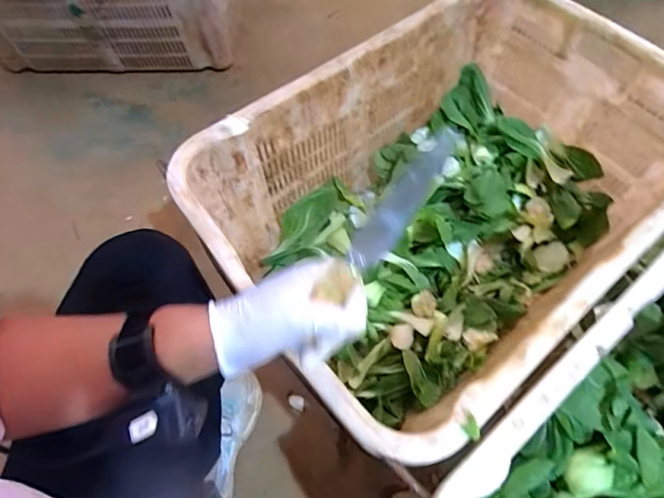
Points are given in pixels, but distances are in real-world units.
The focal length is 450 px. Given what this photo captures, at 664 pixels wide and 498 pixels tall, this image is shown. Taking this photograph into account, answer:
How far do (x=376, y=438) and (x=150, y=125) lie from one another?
0.932 m

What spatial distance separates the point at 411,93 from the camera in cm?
79.5

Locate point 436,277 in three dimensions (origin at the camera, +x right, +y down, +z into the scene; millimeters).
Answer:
(194, 52, 829)

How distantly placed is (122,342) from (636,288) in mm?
490

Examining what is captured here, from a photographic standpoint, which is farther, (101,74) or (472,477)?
(101,74)

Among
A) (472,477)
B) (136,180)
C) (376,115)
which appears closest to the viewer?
(472,477)

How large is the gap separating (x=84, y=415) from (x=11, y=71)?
3.681 ft

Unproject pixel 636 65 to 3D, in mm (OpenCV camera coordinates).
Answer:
(455, -275, 645)

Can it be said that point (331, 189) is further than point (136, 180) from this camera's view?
No

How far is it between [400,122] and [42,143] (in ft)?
2.792

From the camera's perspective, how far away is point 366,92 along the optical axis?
0.708 metres

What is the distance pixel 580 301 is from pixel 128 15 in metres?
1.018

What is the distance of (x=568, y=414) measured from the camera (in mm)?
628

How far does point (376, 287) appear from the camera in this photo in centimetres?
79.1

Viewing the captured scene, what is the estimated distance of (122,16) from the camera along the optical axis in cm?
94.7

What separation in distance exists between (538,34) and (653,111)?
0.744 ft

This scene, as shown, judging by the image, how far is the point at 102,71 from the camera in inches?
42.69

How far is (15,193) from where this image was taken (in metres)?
0.992

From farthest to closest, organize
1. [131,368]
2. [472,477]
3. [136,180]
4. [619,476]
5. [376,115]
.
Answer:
[136,180], [376,115], [619,476], [472,477], [131,368]

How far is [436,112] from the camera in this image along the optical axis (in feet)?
2.999

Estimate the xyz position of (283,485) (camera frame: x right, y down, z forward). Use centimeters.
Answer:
(-7.5, 36.6, 71.6)

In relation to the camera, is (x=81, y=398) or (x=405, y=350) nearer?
(x=81, y=398)

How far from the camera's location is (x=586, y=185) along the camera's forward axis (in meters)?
0.811
